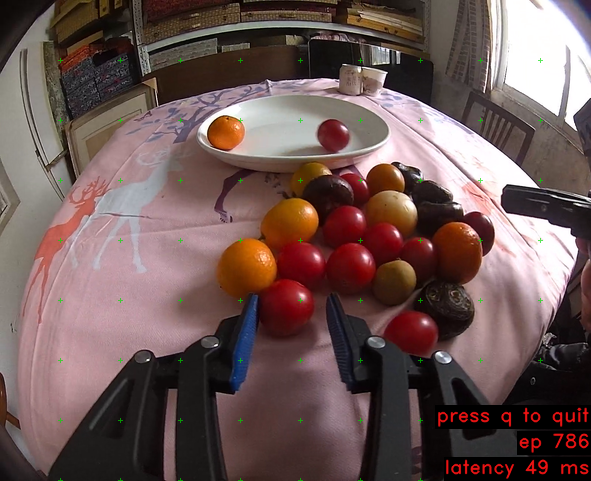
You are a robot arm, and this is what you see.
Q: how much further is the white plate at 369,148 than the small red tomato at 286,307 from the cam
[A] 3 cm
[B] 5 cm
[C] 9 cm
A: [C]
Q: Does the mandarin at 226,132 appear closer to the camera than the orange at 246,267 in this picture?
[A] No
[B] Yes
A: [A]
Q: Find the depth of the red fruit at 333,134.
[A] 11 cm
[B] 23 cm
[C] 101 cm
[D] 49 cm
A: [B]
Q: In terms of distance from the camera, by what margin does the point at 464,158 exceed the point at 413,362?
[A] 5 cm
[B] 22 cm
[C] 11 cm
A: [B]
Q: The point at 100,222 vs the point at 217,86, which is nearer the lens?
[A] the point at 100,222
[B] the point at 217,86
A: [A]
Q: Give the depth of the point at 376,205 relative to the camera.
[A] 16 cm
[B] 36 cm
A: [A]
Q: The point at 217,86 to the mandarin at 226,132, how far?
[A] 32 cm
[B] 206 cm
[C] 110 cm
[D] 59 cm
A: [C]
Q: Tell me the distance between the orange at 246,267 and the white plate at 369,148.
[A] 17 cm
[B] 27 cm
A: [A]
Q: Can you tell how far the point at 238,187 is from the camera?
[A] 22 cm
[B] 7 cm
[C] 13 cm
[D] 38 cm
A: [A]
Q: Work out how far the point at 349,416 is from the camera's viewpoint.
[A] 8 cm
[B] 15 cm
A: [A]
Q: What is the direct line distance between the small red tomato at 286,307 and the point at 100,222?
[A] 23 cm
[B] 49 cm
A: [A]
